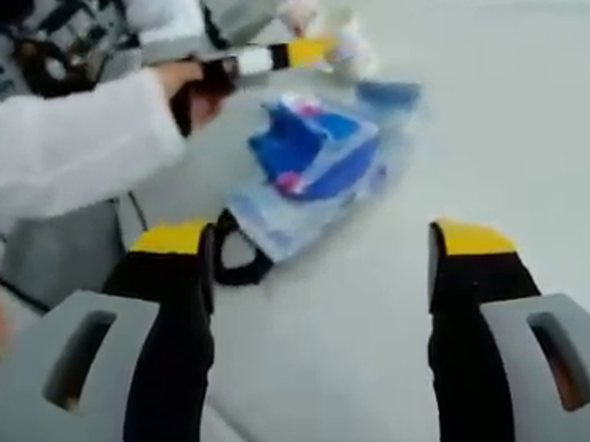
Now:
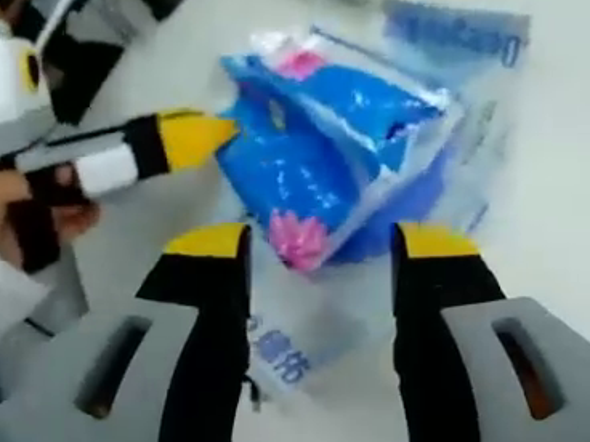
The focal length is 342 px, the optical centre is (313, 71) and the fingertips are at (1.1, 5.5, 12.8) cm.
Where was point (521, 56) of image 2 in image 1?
[415, 108]
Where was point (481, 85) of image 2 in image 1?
[393, 123]
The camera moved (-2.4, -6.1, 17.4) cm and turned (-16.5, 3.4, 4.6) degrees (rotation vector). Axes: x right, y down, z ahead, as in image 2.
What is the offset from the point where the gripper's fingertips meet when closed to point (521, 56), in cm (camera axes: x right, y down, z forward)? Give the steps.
In image 1: (415, 108)
Lens distortion: too large to triangulate
Estimated depth ≈ 14.2 cm
Right of the camera ≈ 10.0 cm
Down from the camera ≈ -0.7 cm
From the fingertips = (right, down, depth) - fingertips = (10.0, -0.7, 14.2) - (1.1, 5.5, 12.8) = (8.9, -6.2, 1.4) cm
Would closing now pinch that exact spot? no
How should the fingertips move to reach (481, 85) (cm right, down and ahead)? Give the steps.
In image 1: (393, 123)
Lens distortion: too large to triangulate
Estimated depth ≈ 15.2 cm
Right of the camera ≈ 8.2 cm
Down from the camera ≈ 0.7 cm
From the fingertips = (right, down, depth) - fingertips = (8.2, 0.7, 15.2) - (1.1, 5.5, 12.8) = (7.1, -4.8, 2.4) cm
Would closing now pinch that exact spot? no
